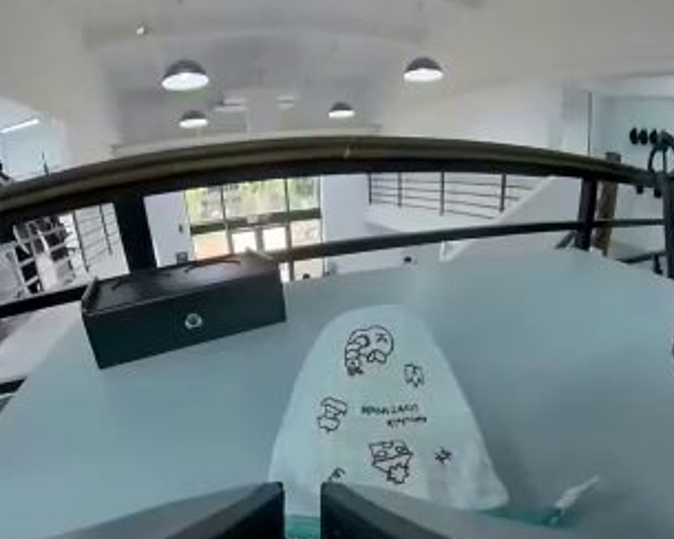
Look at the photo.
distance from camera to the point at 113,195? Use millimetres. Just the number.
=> 542
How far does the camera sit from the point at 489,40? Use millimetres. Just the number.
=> 4642
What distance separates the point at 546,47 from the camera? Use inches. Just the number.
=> 161.0
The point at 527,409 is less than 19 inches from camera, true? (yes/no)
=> yes
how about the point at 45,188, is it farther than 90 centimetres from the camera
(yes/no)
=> no
